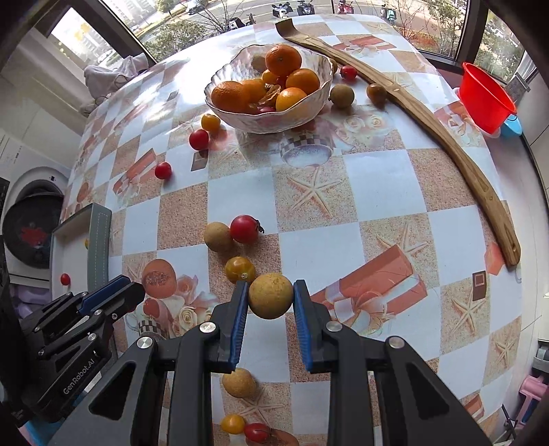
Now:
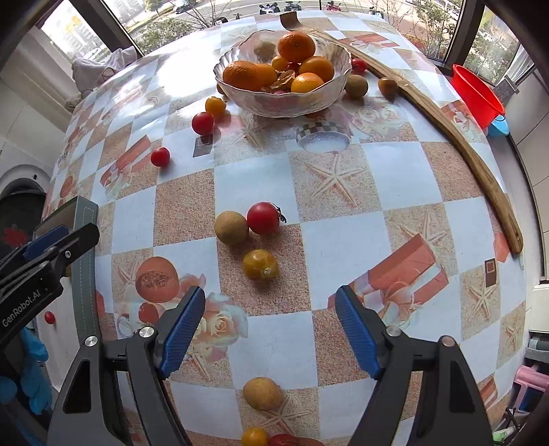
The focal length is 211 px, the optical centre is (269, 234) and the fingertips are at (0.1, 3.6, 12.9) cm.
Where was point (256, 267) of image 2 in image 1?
[234, 272]
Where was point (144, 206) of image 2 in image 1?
[150, 215]
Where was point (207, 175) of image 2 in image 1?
[202, 188]
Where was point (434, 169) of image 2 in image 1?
[420, 177]
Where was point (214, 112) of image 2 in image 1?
[210, 128]
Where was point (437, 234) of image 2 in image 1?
[417, 245]
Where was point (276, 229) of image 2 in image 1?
[257, 238]
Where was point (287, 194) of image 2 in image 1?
[268, 206]
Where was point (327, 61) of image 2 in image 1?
[312, 72]
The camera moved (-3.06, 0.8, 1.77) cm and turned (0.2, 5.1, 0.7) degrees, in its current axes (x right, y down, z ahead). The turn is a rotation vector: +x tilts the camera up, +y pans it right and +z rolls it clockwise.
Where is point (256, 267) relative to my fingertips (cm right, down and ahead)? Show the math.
In image 1: (234, 272)
Lens distortion: small
Without the rotation = (234, 272) rotated by (-0.2, -5.1, -0.7) degrees = (215, 274)
Disparity in x = 215 - 256 = -41 px
Pixels from centre = 215 - 269 = -54 px
Depth = (focal length × move right - pixels from centre × move ahead) / disparity = (211 × (-3.06) - (-54) × 1.77) / (-41) = (-645.66 - (-95.58)) / (-41) = -550.08 / (-41) = 13.4 cm
Right of the camera = (x - centre x) × depth / focal length = (256 - 269) × 13.4 / 211 = -0.8 cm
Down from the camera = (y - centre y) × depth / focal length = (267 - 234) × 13.4 / 211 = 2.1 cm
From the fingertips = (right, down, depth) - fingertips = (-0.8, 2.1, 13.4) - (0.1, 3.6, 12.9) = (-0.9, -1.5, 0.5) cm
Would closing now pinch that exact spot? maybe
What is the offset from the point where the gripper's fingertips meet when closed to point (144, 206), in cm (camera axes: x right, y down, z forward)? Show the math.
In image 1: (150, 215)
Lens distortion: large, but it has little effect on this depth
Without the rotation = (150, 215) rotated by (-0.2, -5.1, -0.7) degrees = (124, 216)
Disparity in x = 124 - 144 = -20 px
Pixels from centre = 124 - 269 = -145 px
Depth = (focal length × move right - pixels from centre × move ahead) / disparity = (211 × (-3.06) - (-145) × 1.77) / (-20) = (-645.66 - (-256.65)) / (-20) = -389.01 / (-20) = 19.5 cm
Right of the camera ≈ -13.3 cm
Down from the camera ≈ -2.9 cm
From the fingertips = (right, down, depth) - fingertips = (-13.3, -2.9, 19.5) - (0.1, 3.6, 12.9) = (-13.4, -6.5, 6.6) cm
Would closing now pinch that exact spot? no
